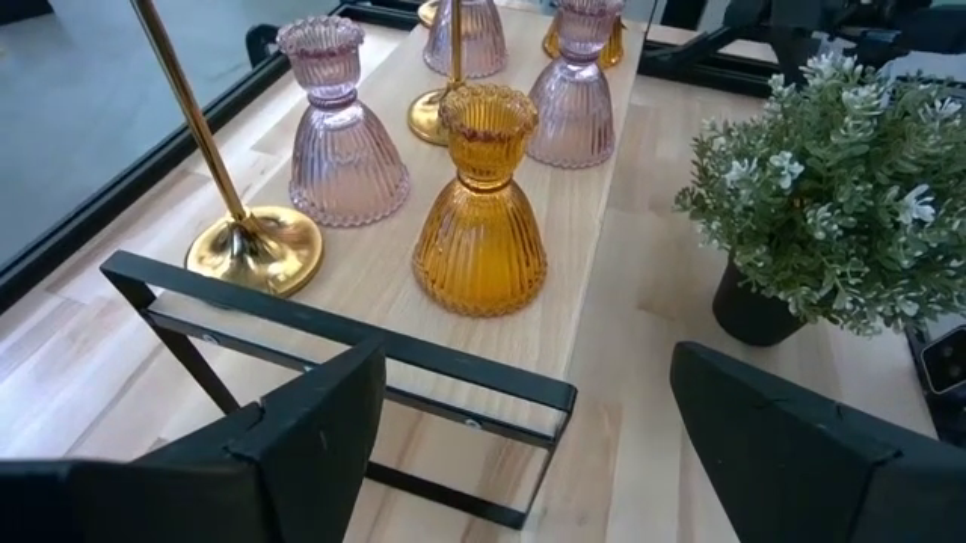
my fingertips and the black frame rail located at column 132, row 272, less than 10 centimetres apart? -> no
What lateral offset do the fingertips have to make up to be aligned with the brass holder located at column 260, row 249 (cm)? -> left by 12.2 centimetres
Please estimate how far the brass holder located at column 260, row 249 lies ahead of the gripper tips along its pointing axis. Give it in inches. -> 5.2 inches
